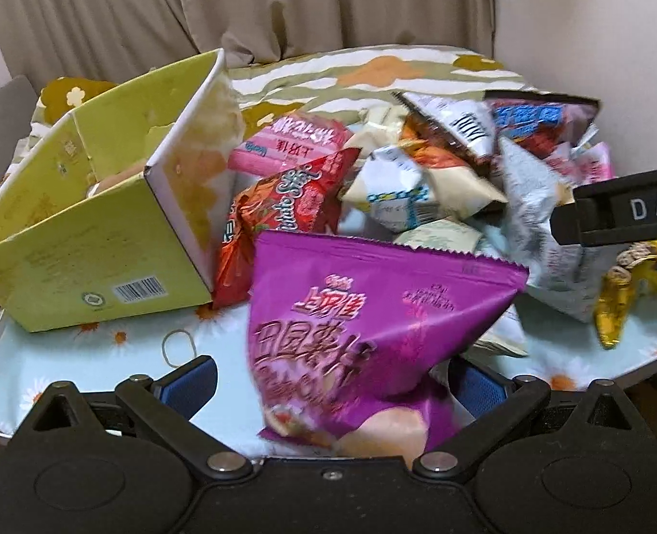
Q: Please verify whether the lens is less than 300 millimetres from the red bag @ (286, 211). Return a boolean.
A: True
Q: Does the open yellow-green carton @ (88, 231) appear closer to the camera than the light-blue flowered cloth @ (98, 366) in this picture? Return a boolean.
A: True
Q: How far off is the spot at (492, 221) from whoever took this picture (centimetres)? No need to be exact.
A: 23 centimetres
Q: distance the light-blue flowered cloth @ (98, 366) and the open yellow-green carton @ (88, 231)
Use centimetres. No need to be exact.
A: 12 centimetres
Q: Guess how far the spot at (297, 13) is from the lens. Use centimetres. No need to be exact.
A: 110 centimetres
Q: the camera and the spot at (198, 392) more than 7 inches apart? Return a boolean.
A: False
